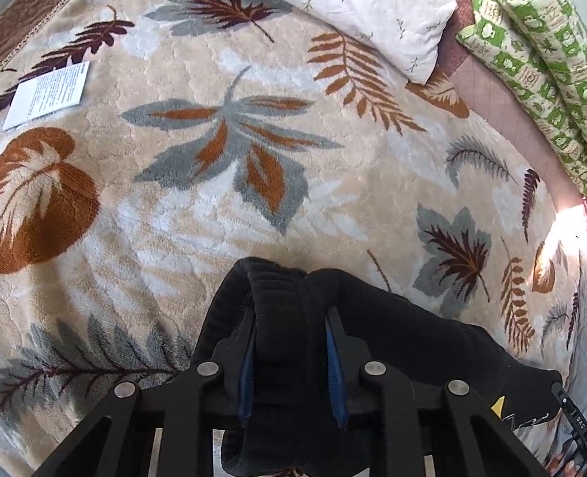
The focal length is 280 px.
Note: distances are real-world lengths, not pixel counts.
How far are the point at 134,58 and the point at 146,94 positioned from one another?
52 millimetres

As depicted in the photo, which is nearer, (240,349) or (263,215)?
(240,349)

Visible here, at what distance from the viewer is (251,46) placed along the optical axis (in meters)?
0.230

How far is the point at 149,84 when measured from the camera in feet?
0.602

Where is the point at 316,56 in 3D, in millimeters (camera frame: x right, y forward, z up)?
(25, 257, 199)

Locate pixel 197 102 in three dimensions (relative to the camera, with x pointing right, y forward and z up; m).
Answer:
(-0.076, 0.194, 0.108)

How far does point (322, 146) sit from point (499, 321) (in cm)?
31.3

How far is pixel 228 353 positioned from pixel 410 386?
5.8 cm

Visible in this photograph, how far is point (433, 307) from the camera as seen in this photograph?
0.778ft

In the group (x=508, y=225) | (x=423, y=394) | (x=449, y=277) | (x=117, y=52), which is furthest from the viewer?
(x=508, y=225)

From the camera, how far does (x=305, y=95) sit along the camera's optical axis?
0.772 feet

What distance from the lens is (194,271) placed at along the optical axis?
0.163 meters

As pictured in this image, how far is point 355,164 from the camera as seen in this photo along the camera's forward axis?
0.234 m

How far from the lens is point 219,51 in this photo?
0.215 m

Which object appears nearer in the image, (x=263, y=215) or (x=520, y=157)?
(x=263, y=215)

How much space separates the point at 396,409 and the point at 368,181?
203 millimetres

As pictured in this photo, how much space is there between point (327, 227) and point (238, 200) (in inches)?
2.67

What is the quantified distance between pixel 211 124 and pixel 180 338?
154 millimetres

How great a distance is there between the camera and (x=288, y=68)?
0.783ft

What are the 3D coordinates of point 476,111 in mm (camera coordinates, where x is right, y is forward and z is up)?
(343, 400, 238)

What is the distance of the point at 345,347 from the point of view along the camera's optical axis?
90 mm

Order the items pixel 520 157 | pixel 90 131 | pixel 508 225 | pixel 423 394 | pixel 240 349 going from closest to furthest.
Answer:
pixel 423 394
pixel 240 349
pixel 90 131
pixel 508 225
pixel 520 157

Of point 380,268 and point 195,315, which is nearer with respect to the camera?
point 195,315
